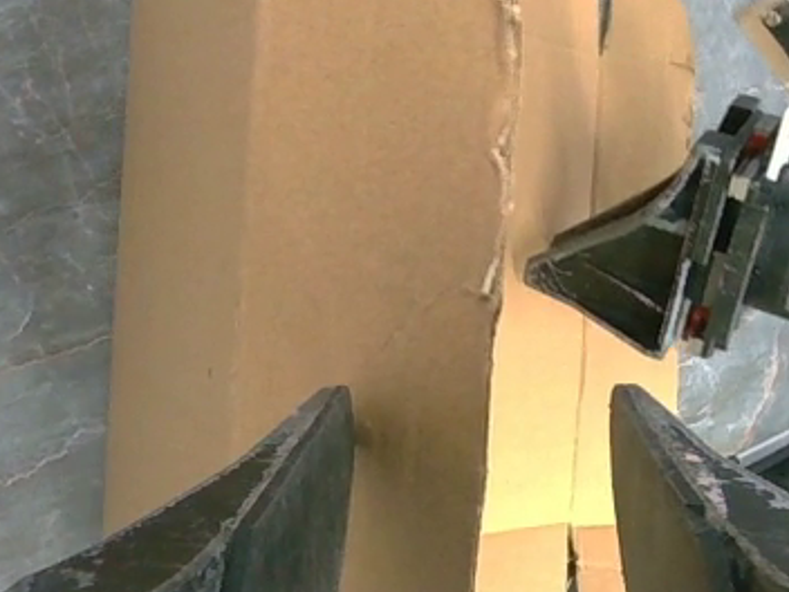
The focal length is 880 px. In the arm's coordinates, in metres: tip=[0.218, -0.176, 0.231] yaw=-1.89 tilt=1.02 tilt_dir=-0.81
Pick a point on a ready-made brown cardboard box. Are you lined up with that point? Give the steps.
Ready-made brown cardboard box: at (377, 102)
Spot straight below the gripper: (470, 405)
Error right in the image ≈ -0.006 m
Error up in the image ≈ 0.054 m
Image right, in the arm's axes = (cos(yaw), sin(yaw)) = (cos(-1.89), sin(-1.89)) = (-0.314, -0.949)
Image up, in the arm's axes = (-sin(yaw), cos(yaw)) = (0.949, -0.314)
Move = error right × image right + error up × image up = -0.006 × (-0.314, -0.949) + 0.054 × (0.949, -0.314) = (0.053, -0.011) m
Target = tip + move = (0.218, -0.176) + (0.053, -0.011) = (0.271, -0.187) m
Distance to move = √(0.053² + (-0.011)²) = 0.054 m
Lined up (within 0.02 m)? 0.054 ≥ 0.02, so no
